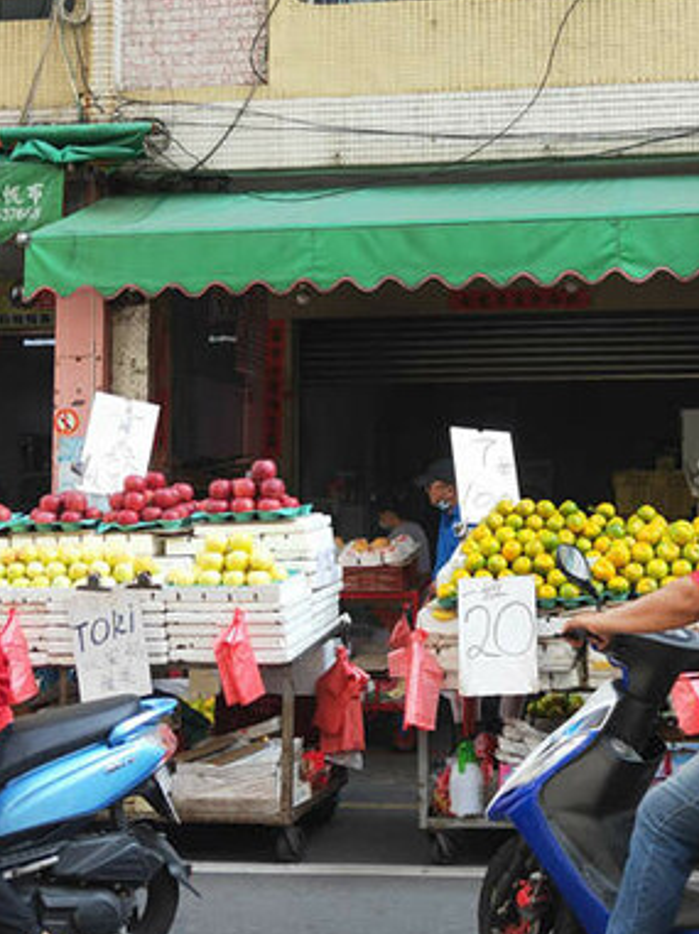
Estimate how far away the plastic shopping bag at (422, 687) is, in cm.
497.7
